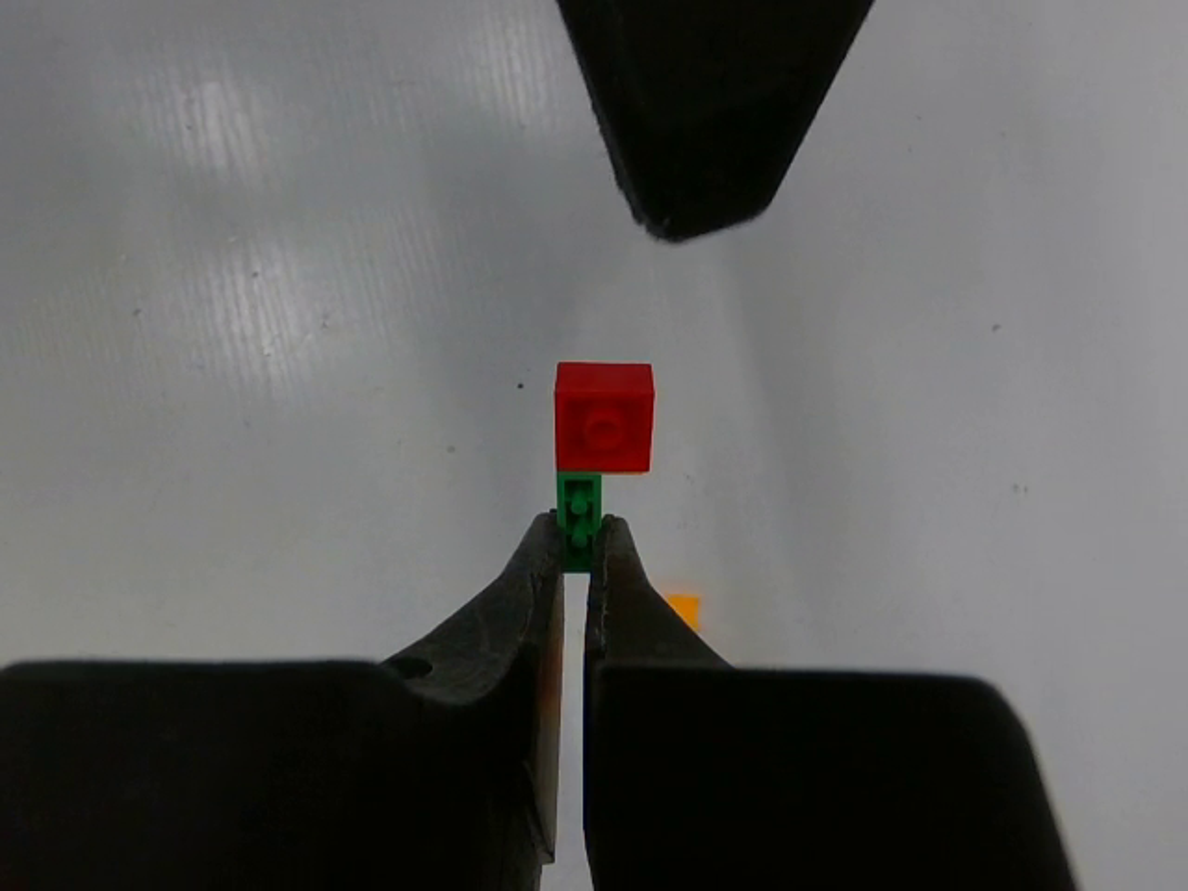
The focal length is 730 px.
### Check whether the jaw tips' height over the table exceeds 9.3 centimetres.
Yes

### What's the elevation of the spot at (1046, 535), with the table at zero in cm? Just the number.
0.0

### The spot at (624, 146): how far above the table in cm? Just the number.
26.0

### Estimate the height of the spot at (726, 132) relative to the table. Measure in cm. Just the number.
26.3

